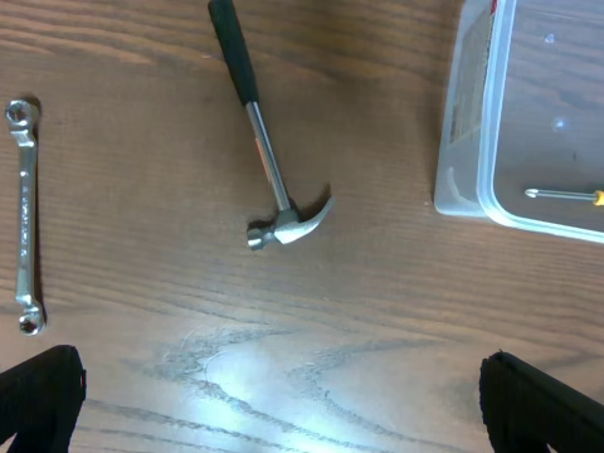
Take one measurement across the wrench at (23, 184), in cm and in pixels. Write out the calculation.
True span ≈ 16.8 cm
Edges: (21, 99), (28, 335)
Span in pixels = sqrt((28 - 21)^2 + (335 - 99)^2) = 236 px
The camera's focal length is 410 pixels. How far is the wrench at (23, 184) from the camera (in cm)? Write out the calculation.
Depth = focal length * true span / span in pixels = 410 * 16.8 / 236 = 29.2 cm
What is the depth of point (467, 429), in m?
0.293
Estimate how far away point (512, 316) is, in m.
0.296
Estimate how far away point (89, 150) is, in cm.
29.6
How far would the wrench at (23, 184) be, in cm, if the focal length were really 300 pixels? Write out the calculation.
Depth = focal length * true span / span in pixels = 300 * 16.8 / 236 = 21.4 cm
